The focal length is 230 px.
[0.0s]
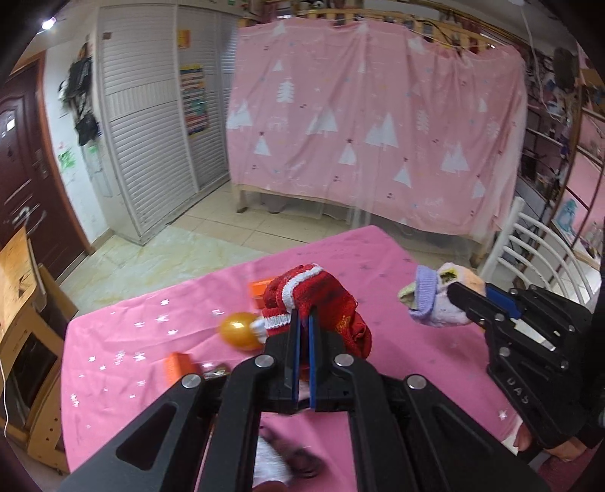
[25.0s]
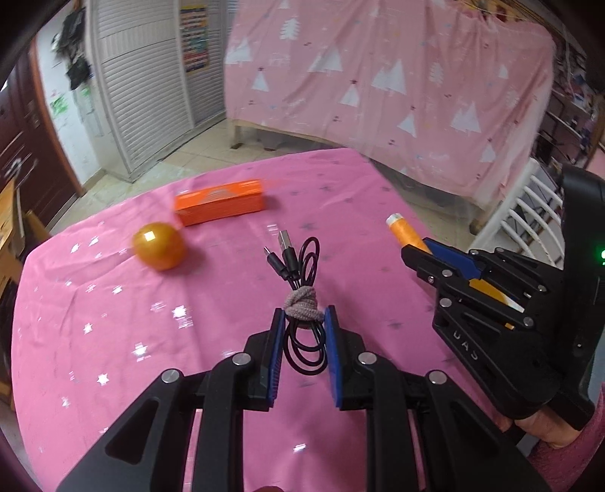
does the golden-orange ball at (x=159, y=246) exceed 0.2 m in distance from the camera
no
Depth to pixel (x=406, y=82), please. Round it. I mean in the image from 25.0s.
approx. 0.9 m
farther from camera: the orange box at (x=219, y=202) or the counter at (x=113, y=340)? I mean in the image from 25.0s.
the orange box
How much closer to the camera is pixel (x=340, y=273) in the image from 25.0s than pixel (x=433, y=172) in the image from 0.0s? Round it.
1.0 m
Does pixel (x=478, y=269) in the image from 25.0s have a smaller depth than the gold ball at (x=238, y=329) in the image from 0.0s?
yes
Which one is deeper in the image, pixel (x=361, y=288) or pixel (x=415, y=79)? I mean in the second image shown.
pixel (x=415, y=79)
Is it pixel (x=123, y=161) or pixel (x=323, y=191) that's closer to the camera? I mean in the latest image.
pixel (x=323, y=191)
